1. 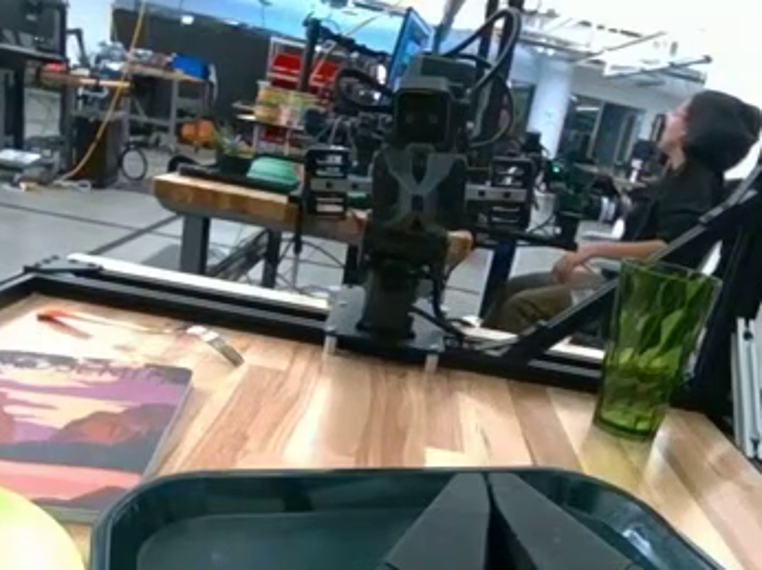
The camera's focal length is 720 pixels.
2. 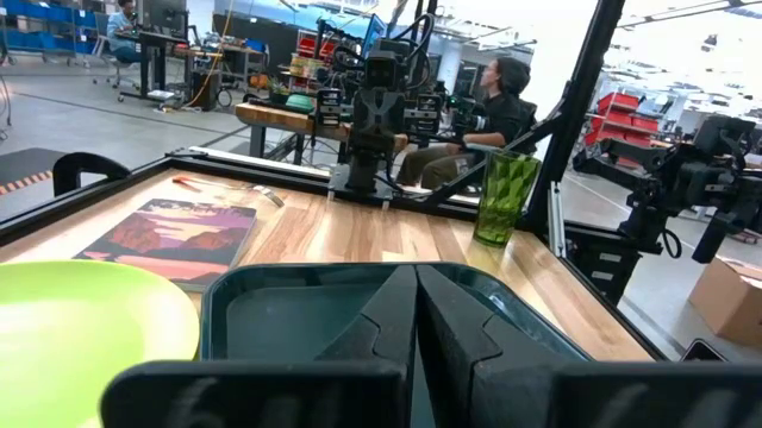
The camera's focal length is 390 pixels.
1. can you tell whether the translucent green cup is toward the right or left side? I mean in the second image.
right
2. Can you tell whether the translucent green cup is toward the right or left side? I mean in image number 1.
right
